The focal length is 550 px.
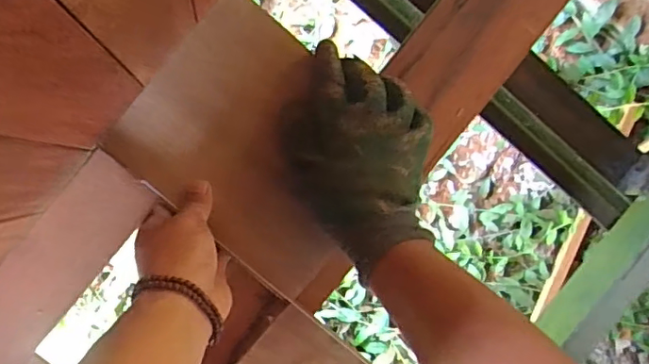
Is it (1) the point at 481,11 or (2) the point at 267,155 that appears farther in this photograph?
(1) the point at 481,11

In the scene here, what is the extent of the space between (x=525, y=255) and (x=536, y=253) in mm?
26

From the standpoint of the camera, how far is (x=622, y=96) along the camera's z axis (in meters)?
1.61

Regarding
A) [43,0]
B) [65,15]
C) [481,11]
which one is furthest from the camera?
[481,11]

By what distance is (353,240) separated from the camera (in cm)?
40.7

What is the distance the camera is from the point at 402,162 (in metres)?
0.43

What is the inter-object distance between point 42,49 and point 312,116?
23.8 cm

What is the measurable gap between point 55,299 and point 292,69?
10.54 inches

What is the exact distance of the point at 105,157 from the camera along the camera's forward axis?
425mm

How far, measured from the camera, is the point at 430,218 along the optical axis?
4.960 ft

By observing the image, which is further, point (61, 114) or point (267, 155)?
point (267, 155)

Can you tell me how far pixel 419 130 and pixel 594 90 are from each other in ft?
4.57

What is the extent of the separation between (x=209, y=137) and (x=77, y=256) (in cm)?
14.4

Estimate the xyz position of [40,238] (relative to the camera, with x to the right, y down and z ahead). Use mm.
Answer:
(-225, 44, 414)

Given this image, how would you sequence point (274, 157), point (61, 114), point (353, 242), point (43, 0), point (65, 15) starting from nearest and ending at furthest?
1. point (43, 0)
2. point (65, 15)
3. point (61, 114)
4. point (353, 242)
5. point (274, 157)

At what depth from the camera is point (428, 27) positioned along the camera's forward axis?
0.50m

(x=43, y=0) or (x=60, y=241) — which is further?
(x=60, y=241)

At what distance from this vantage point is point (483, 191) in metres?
1.54

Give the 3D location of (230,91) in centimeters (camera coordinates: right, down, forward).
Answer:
(-7.7, -7.4, 44.8)

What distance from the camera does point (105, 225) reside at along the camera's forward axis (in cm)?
42.8

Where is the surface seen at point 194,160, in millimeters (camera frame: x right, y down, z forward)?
(-108, -17, 447)

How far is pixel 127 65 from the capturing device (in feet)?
1.17

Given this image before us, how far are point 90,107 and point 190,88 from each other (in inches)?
4.13
